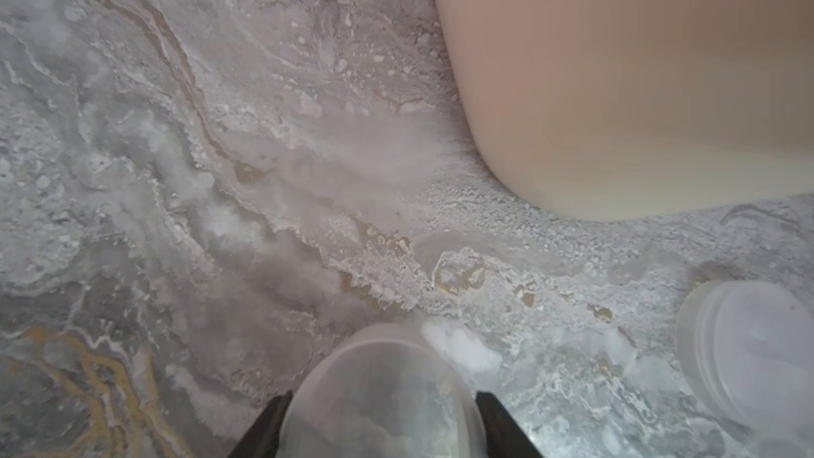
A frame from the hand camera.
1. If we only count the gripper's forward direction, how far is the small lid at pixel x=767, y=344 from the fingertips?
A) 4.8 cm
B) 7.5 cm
A) 4.8 cm
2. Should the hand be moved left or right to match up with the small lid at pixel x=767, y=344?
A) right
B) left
A) right
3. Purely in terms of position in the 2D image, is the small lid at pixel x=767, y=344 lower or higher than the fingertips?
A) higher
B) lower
A) higher
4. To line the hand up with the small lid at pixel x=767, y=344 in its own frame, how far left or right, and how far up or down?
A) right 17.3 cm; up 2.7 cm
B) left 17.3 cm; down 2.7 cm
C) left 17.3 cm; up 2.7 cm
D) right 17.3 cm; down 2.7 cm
D) right 17.3 cm; down 2.7 cm
